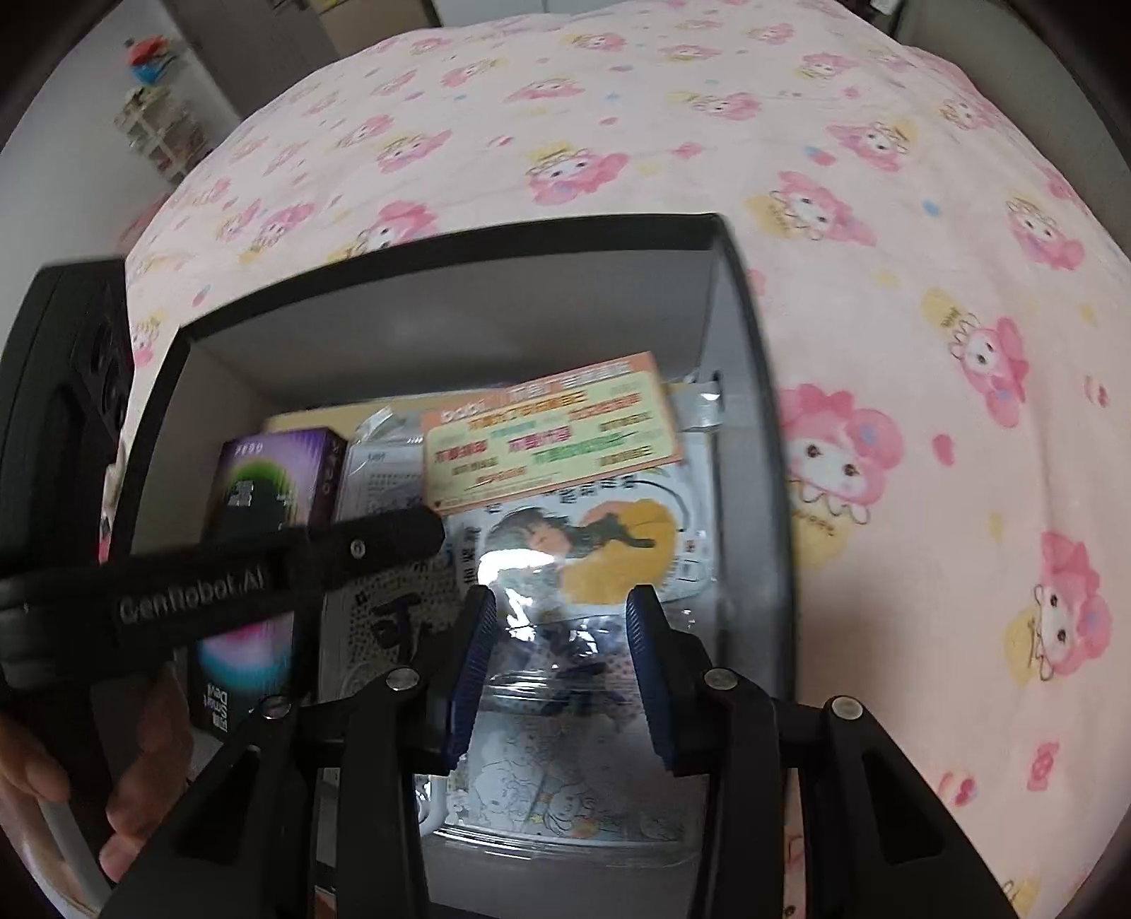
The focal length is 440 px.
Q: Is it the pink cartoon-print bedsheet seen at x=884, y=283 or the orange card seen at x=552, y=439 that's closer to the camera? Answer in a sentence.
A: Weighing the pink cartoon-print bedsheet seen at x=884, y=283 against the orange card seen at x=552, y=439 for camera distance, the nearer is the orange card.
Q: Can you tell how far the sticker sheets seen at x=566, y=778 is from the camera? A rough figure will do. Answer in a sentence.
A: The estimated depth of the sticker sheets seen at x=566, y=778 from the camera is 14 cm.
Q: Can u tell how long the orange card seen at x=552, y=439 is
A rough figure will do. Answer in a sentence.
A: At its longest, the orange card seen at x=552, y=439 measures roughly 11 cm.
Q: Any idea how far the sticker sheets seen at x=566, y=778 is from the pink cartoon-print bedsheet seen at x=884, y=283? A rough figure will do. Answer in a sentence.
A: The distance separating the sticker sheets seen at x=566, y=778 and the pink cartoon-print bedsheet seen at x=884, y=283 is roughly 33 cm.
